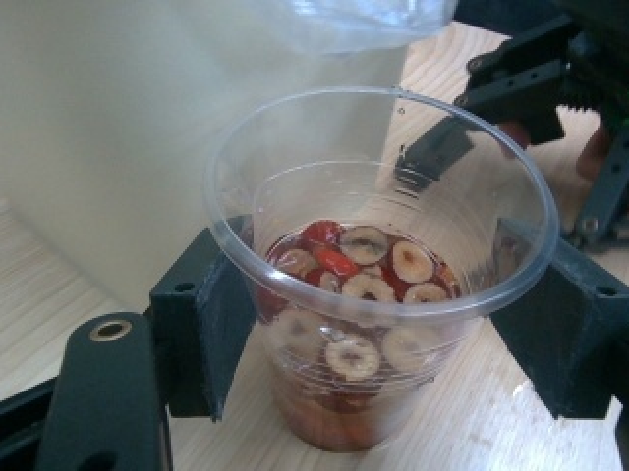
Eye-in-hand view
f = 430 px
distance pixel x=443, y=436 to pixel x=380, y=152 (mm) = 97
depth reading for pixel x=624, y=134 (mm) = 157
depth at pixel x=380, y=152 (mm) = 106
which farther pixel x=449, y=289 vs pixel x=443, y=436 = pixel x=443, y=436
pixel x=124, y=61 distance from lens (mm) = 86
